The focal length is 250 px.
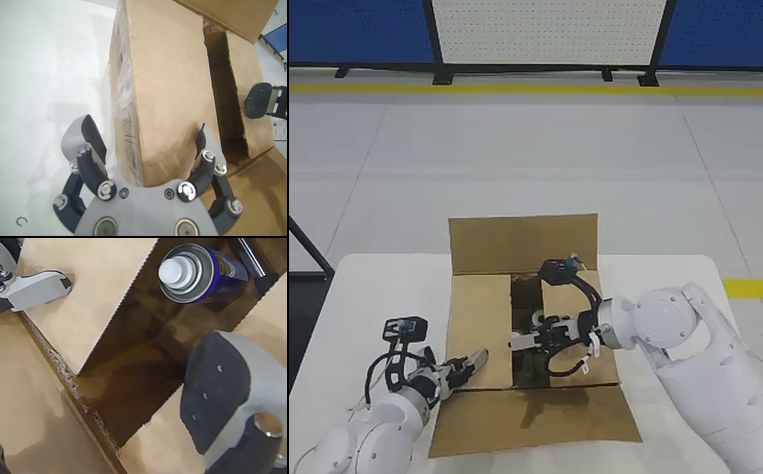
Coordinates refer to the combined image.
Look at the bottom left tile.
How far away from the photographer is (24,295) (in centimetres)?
17.9

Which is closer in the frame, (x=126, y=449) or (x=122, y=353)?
(x=126, y=449)

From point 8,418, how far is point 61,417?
46mm

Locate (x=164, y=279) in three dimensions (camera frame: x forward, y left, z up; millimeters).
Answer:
(171, -14, 50)

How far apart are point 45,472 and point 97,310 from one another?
0.118 m

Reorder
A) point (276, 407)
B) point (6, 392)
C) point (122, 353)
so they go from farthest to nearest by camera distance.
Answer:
point (122, 353), point (6, 392), point (276, 407)

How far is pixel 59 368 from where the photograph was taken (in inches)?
8.02

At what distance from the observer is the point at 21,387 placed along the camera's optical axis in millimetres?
204

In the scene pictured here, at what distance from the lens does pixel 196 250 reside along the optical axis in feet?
0.550

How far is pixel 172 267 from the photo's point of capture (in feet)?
0.546

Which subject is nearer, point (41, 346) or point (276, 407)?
point (276, 407)

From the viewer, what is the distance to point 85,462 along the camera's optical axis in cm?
18.0

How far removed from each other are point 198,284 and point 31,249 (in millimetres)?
145

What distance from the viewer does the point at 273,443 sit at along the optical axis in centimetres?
8.0

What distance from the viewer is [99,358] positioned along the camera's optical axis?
0.756ft

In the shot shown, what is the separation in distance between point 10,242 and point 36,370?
0.448 feet

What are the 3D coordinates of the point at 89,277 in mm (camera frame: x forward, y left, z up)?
(167, 38, 51)
